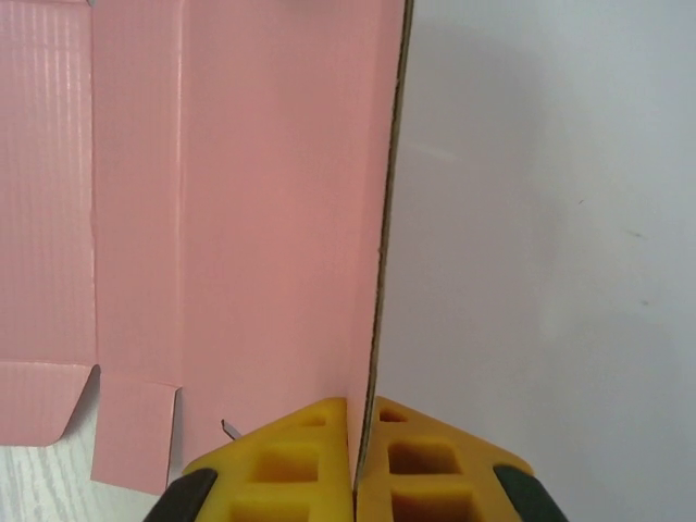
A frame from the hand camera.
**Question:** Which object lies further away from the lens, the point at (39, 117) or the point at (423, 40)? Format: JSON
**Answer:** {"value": "point at (423, 40)"}

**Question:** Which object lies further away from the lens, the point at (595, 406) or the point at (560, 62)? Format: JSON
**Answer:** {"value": "point at (560, 62)"}

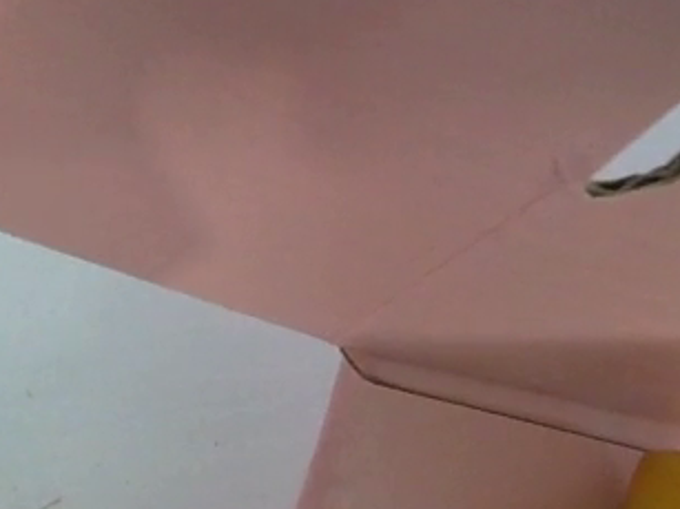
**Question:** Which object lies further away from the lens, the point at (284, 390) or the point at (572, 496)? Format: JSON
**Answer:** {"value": "point at (284, 390)"}

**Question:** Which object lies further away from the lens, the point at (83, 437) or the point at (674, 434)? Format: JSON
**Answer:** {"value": "point at (83, 437)"}

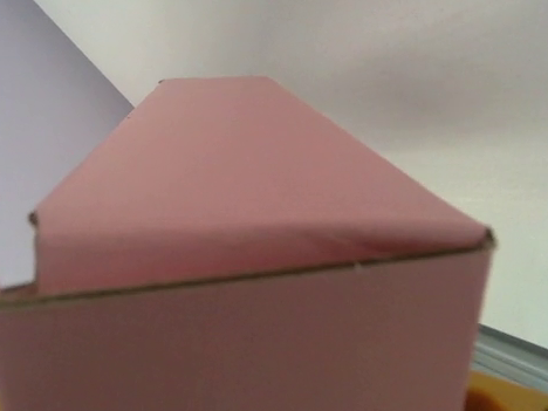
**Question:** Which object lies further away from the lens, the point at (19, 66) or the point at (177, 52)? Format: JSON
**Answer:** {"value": "point at (19, 66)"}

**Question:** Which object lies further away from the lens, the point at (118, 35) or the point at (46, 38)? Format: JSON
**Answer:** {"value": "point at (46, 38)"}

